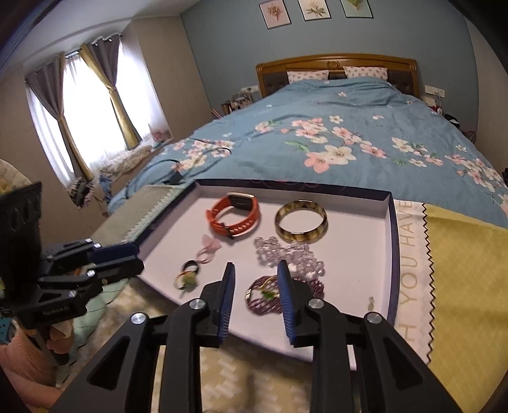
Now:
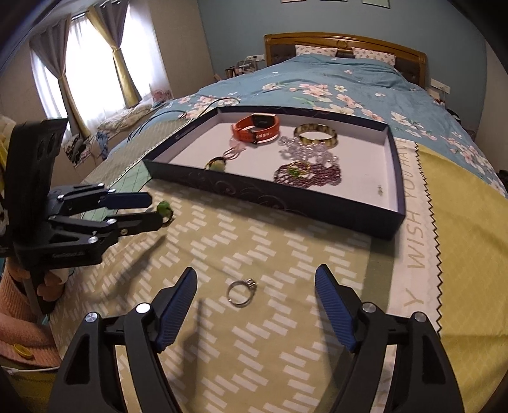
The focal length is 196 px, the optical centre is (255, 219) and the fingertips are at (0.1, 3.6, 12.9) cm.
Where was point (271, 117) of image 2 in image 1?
[249, 198]
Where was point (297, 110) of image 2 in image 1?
[280, 183]
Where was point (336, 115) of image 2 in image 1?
[326, 186]
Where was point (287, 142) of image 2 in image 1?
[262, 247]
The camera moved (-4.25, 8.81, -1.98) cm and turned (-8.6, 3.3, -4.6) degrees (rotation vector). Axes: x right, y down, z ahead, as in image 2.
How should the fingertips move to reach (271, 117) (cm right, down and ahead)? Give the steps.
In image 1: (249, 198)
Lens distortion: too large to triangulate
Depth by eye ≈ 26.2 cm
Right of the camera ≈ 2.5 cm
Down from the camera ≈ -15.3 cm
From the fingertips = (right, down, depth) − fingertips = (2.5, -15.3, 26.2) − (0.1, 3.6, 12.9) = (2.4, -18.9, 13.3) cm
Is that point where the fingertips would close? no
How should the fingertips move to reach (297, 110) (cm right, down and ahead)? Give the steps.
In image 1: (280, 183)
Lens distortion: too large to triangulate
Depth by eye ≈ 26.6 cm
Right of the camera ≈ 6.5 cm
Down from the camera ≈ -17.2 cm
From the fingertips = (right, down, depth) − fingertips = (6.5, -17.2, 26.6) − (0.1, 3.6, 12.9) = (6.4, -20.8, 13.7) cm
Is that point where the fingertips would close? no
